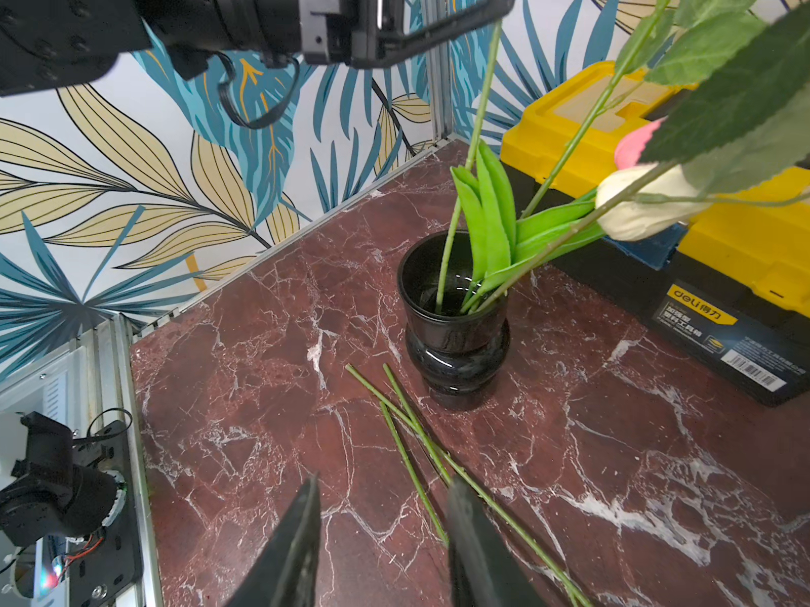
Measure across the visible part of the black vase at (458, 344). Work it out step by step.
Physical size: about 19.3 cm
Edge pixels: (443, 231), (468, 410)
Size in pixels = sqrt((468 - 443)^2 + (410 - 231)^2) = 181 px
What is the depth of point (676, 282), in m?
0.332
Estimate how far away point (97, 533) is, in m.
0.390
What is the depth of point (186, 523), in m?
0.390
